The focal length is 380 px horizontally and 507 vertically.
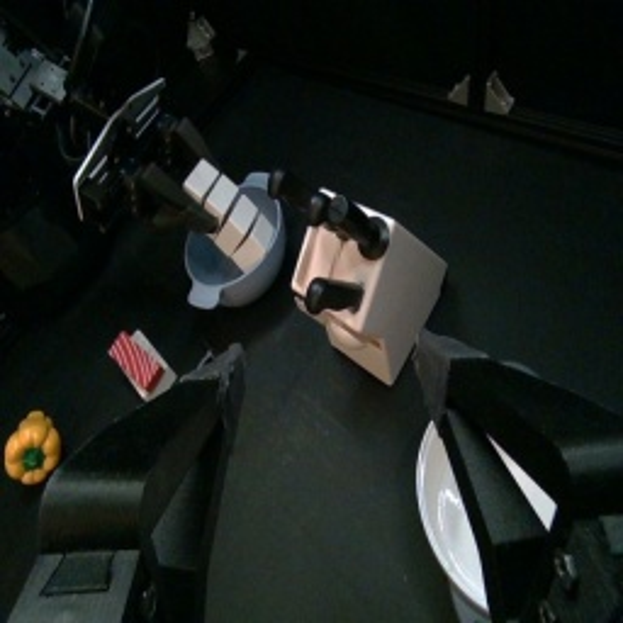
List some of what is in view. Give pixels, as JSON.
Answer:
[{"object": "bowl", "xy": [227, 268]}]

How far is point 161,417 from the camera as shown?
3.65 inches

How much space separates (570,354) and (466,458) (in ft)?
1.015

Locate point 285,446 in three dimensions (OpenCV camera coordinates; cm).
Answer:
(-2.9, 10.7, 40.0)

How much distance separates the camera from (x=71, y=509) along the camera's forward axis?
7.0 cm

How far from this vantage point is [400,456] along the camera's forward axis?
1.183 ft

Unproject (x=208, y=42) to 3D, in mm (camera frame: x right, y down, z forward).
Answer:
(-248, -470, 891)

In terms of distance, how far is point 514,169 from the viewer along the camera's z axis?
48.1 cm

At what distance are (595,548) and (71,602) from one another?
92mm

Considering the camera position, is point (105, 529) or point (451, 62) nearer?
point (105, 529)

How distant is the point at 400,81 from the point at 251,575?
0.563 meters

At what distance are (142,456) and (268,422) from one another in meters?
0.349

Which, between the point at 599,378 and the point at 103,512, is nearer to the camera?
the point at 103,512

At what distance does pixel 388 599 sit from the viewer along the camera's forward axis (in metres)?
0.310

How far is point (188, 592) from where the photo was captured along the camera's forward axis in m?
0.098

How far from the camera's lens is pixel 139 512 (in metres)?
0.070

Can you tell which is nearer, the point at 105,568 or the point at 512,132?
the point at 105,568

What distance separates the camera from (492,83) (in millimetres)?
518
